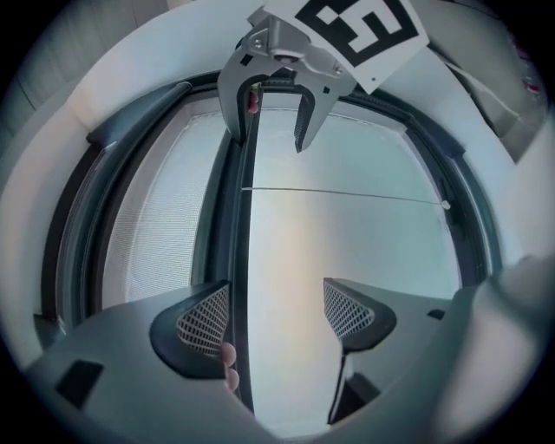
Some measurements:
- What's the depth to point (362,257)? Tell me briefly.
- Point (362,257) appears at a camera distance of 175 mm.
- What's the depth to point (166,279)? Tell me briefly.
- Point (166,279) appears at a camera distance of 151 mm.
- What's the depth to point (365,136)? Tell me briefly.
- Point (365,136) appears at a camera distance of 300 mm.
- What's the depth to point (344,207)? Tell me briefly.
- Point (344,207) appears at a camera distance of 206 mm.
- What's the depth to point (159,168)? Tell me briefly.
- Point (159,168) appears at a camera distance of 230 mm.
- What's the depth to point (320,179)? Tell me briefly.
- Point (320,179) appears at a camera distance of 226 mm.
- What is the distance between the camera and point (308,178)? Tell me briefly.
- The distance from the camera to point (308,178) is 226 mm.
